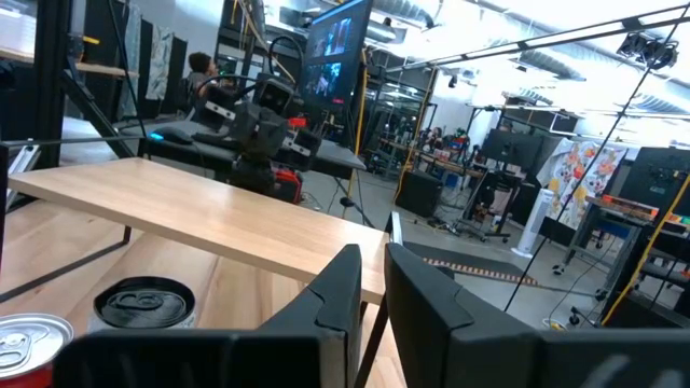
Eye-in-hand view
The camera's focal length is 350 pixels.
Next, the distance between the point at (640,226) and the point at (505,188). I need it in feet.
5.4 feet.

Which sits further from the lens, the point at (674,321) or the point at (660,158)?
The point at (660,158).

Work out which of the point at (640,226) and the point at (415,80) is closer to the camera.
The point at (640,226).

